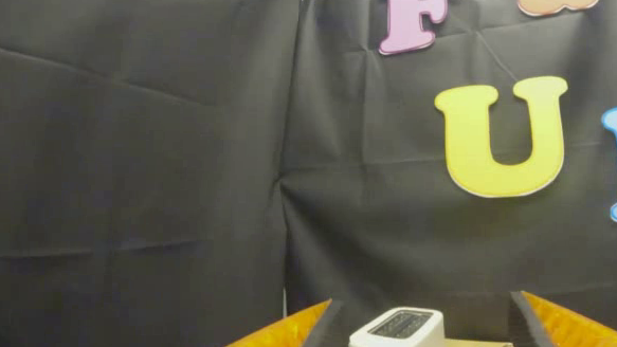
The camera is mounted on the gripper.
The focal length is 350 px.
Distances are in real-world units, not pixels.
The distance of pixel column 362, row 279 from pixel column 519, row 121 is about 68.1 centimeters.
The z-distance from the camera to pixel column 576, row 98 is 63.6 centimeters.
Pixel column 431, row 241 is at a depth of 83.6 centimeters.
